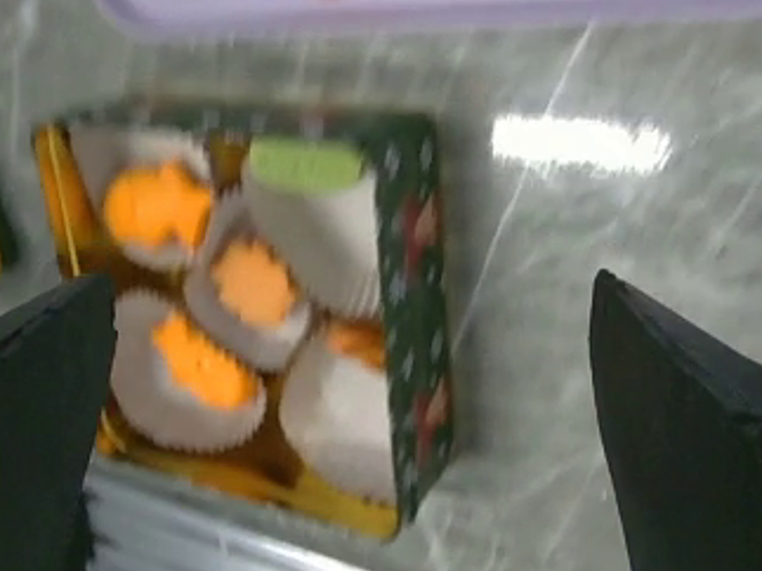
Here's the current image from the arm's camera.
To tow the paper cup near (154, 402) closer to the centre of the photo, which side of it should the rope be tied to, right or left?
=> Right.
Of two statements, 'the paper cup is left of the centre' and 'the paper cup is right of the centre', which is true, the second or the first?
=> The first.
